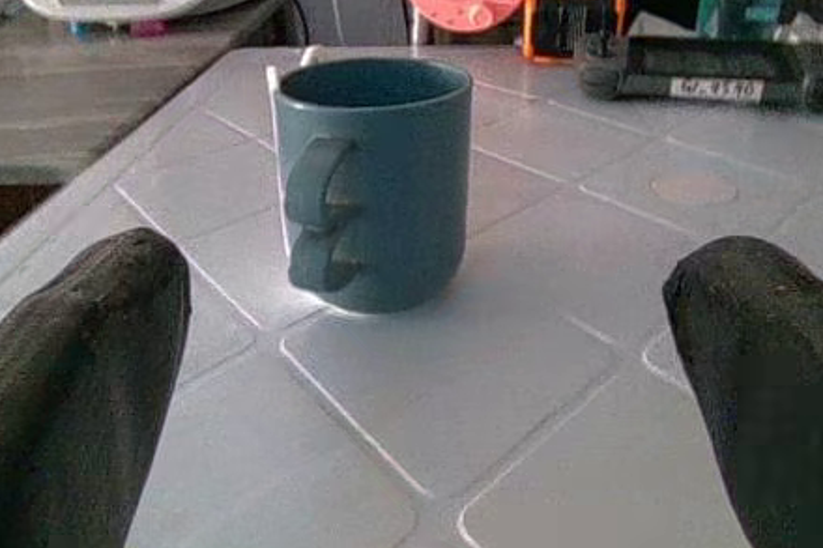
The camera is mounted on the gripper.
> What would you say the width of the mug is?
Around 69 mm across.
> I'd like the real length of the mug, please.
Maybe 109 mm.
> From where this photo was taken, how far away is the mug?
Estimated at 264 mm.
